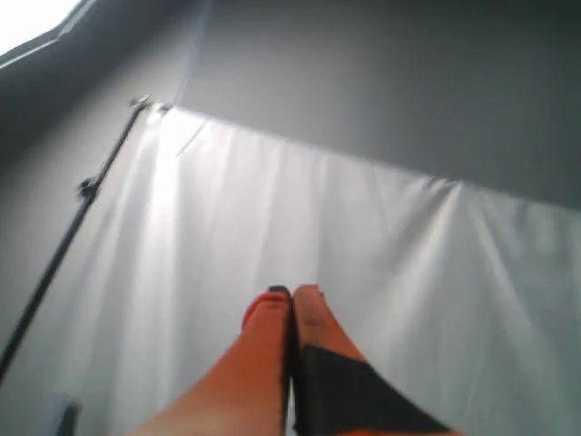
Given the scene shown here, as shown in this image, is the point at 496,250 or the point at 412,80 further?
the point at 412,80

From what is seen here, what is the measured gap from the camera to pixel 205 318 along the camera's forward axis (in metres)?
0.487

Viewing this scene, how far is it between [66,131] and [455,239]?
0.522 m

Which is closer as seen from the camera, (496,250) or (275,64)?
(496,250)

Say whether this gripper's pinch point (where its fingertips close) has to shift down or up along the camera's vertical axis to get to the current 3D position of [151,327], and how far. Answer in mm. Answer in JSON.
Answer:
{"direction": "down", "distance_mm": 103}

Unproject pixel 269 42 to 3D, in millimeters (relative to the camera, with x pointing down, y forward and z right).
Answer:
(-268, 773, -34)

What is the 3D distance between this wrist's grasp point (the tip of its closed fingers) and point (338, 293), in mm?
410

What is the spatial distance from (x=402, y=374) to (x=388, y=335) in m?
0.042

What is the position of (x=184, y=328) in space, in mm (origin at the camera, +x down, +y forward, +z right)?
(139, 477, -111)

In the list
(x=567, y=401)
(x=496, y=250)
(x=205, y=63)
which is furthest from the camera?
(x=205, y=63)

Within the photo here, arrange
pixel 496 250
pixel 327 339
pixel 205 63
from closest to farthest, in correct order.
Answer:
pixel 327 339, pixel 496 250, pixel 205 63

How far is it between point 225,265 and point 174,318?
0.269 ft

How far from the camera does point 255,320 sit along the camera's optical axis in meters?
0.094

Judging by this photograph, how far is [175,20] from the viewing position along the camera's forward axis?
2.495ft

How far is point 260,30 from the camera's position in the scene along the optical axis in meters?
0.786

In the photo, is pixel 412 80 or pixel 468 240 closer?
pixel 468 240

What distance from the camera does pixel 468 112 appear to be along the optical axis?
0.716 meters

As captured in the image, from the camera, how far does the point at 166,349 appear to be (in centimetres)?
46.2

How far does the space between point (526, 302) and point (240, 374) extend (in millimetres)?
544

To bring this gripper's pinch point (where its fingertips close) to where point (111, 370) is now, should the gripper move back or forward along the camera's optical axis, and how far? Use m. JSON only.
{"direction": "forward", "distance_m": 0.323}

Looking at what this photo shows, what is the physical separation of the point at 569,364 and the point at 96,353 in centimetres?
49.7

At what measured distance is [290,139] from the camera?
646 millimetres

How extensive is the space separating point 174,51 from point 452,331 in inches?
22.71

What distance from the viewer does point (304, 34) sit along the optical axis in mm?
787

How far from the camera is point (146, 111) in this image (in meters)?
0.631

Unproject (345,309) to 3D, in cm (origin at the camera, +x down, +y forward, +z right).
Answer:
(12.7, 50.8, 6.4)

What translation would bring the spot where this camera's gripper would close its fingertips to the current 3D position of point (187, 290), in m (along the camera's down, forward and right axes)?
(0.072, 0.381, -0.115)
